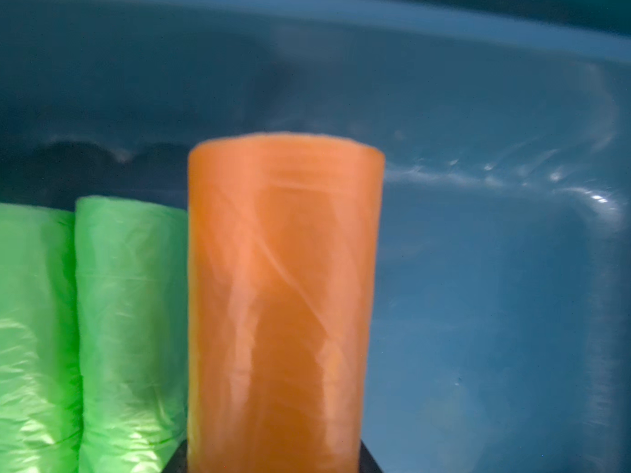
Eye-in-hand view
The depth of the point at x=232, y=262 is 5.9 cm.
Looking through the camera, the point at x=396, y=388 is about 16.7 cm away.
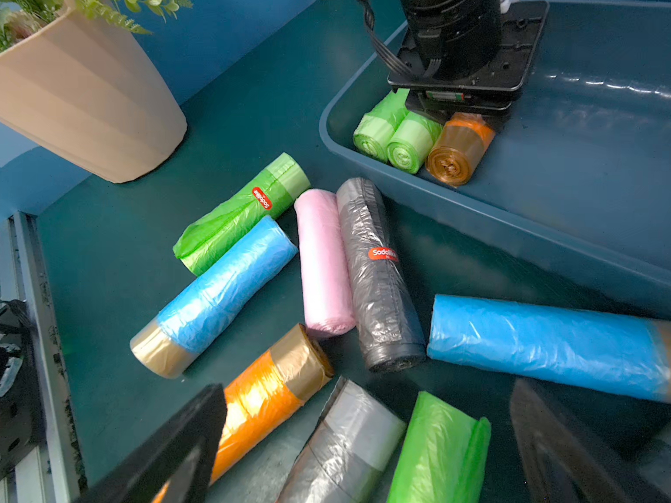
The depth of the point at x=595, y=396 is 18.1 cm.
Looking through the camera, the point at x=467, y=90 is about 19.8 cm away.
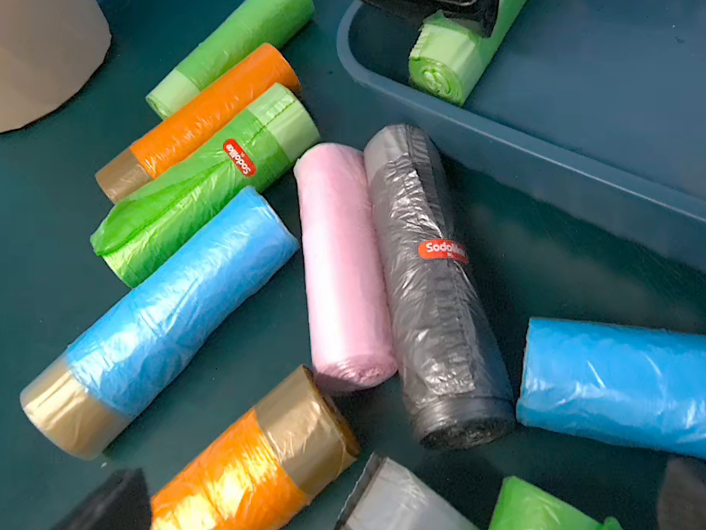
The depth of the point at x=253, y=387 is 29.8 cm.
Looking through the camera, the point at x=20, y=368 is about 35.8 cm away.
